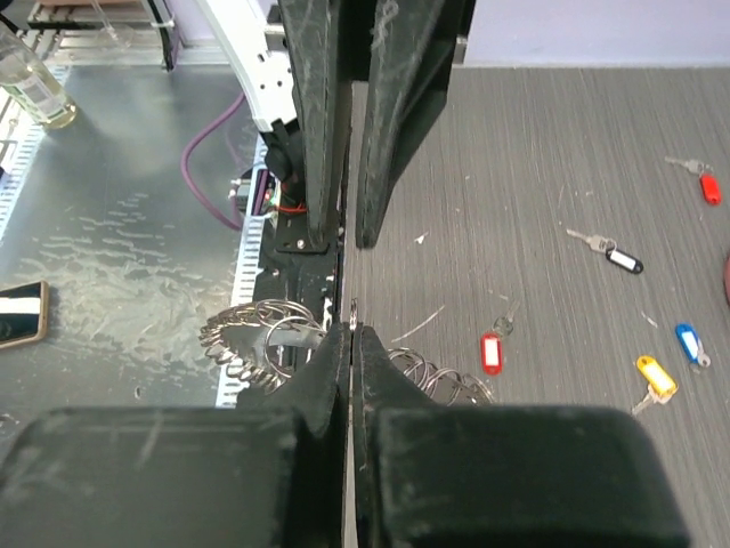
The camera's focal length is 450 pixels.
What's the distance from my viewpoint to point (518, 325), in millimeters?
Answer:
Point (518, 325) sits about 537 mm away.
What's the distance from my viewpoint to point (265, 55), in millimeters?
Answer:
Point (265, 55) sits about 445 mm away.
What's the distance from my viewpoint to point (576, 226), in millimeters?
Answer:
Point (576, 226) sits about 591 mm away.
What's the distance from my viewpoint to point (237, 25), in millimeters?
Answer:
Point (237, 25) sits about 429 mm away.
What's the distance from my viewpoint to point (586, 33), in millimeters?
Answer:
Point (586, 33) sits about 726 mm away.
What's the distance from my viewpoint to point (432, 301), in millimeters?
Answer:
Point (432, 301) sits about 554 mm away.
